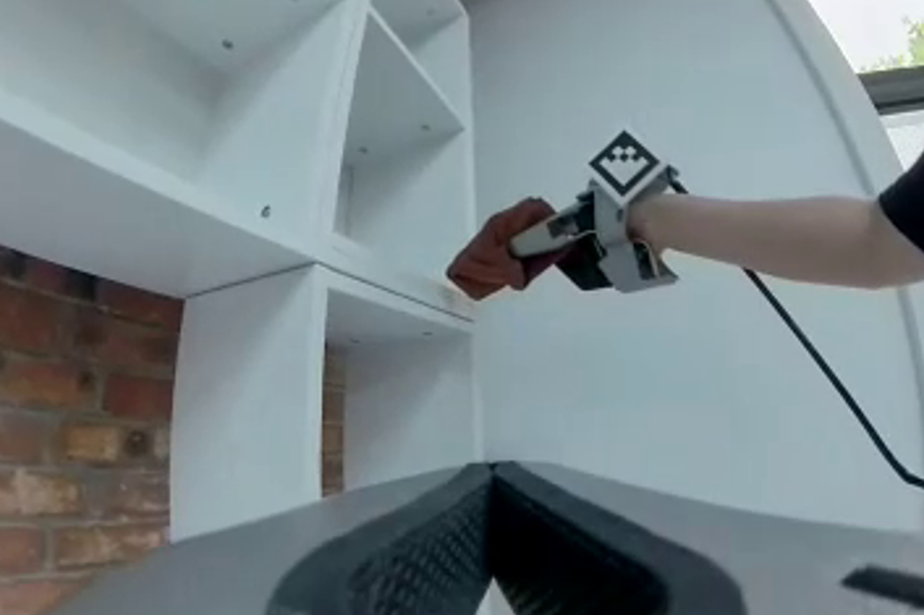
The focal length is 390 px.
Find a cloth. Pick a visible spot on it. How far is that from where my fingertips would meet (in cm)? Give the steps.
Where the fingertips would meet: pixel (510, 453), depth ~ 11.0 cm
Cloth: pixel (482, 273), depth ~ 45.5 cm
Forward = object depth - fingertip depth = 45.5 - 11.0 = 34.5 cm
Right of the fingertips ~ -0.8 cm
Down from the fingertips ~ -5.2 cm
Straight-line distance = sqrt(forward**2 + right**2 + down**2) = sqrt(34.5**2 + (-0.8)**2 + (-5.2)**2) = 34.9 cm
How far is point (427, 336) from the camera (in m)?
0.53
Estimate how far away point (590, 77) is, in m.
0.98
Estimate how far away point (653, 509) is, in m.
0.08
